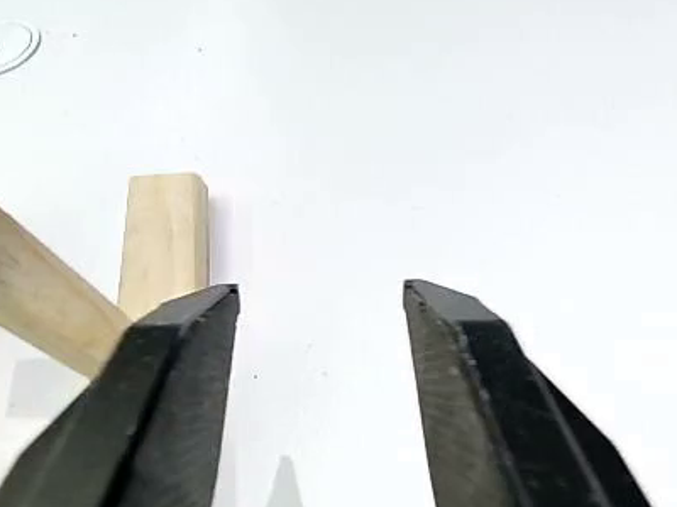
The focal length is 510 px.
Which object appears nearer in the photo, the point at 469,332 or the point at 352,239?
the point at 469,332

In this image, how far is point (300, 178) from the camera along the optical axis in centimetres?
28.4

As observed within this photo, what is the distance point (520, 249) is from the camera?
0.25 metres

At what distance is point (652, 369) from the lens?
21.9cm

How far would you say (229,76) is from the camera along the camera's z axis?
32.7 centimetres

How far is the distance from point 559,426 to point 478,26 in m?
0.33

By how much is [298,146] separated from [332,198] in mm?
43

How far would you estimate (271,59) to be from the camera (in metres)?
0.33

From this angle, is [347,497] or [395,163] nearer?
[347,497]

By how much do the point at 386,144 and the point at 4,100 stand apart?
0.813 feet

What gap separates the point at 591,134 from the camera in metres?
0.29

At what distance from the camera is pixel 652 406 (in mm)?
211

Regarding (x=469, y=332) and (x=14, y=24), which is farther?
(x=14, y=24)

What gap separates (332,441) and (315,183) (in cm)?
13.7

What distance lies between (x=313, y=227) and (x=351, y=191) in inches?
1.17

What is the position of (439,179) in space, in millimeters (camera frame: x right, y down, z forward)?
(53, -39, 279)

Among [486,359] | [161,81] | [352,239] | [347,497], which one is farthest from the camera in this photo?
[161,81]

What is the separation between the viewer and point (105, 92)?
1.068 ft

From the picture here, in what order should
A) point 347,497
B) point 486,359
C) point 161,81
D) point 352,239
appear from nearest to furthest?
point 486,359, point 347,497, point 352,239, point 161,81

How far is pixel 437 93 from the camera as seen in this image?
12.27 inches

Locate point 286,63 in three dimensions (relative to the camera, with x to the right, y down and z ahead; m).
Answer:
(-0.033, -0.122, 0.331)

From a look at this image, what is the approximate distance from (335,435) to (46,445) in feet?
0.54

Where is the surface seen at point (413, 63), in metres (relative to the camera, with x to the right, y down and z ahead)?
(0.046, -0.118, 0.326)
